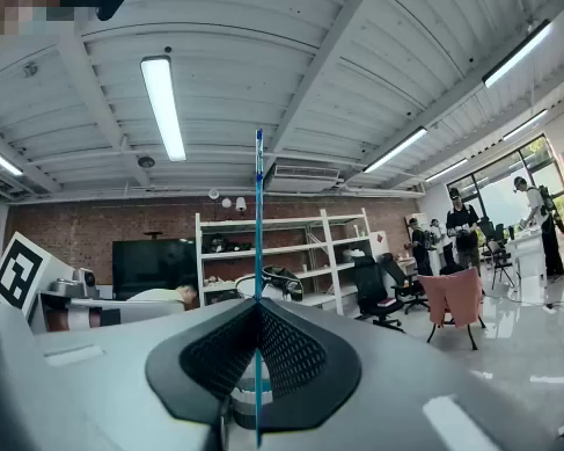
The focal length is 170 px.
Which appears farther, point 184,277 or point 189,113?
point 184,277

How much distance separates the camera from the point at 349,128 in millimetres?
2254

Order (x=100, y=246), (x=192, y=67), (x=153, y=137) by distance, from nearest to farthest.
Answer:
(x=192, y=67), (x=153, y=137), (x=100, y=246)

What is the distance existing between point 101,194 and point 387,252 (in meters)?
5.509

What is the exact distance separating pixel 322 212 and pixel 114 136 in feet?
10.192

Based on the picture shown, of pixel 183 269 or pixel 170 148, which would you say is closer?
pixel 170 148

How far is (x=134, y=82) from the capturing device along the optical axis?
95.5cm

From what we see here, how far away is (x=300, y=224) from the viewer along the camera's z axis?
3.034 m

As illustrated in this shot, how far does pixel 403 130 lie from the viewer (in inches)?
90.70

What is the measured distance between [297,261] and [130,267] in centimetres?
268.0

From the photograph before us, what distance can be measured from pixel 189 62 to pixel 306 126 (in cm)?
157.1

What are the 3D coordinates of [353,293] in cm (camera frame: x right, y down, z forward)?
(143.2, 134.8, 330.0)

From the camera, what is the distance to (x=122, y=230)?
2.220 metres

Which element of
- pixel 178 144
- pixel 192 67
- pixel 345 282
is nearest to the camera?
pixel 192 67

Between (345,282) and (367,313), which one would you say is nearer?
(367,313)

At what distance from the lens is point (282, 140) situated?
2.056m

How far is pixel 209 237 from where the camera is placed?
2605 mm

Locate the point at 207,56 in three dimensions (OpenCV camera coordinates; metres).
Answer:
(-0.565, -1.385, 0.988)

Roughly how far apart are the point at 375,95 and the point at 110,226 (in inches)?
171.10

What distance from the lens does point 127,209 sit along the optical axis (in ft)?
7.638

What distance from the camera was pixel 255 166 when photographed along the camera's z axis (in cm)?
288.9

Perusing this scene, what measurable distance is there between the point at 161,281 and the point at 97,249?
143.9 centimetres

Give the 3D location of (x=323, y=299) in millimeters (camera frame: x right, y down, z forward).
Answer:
(645, 1124, 2570)
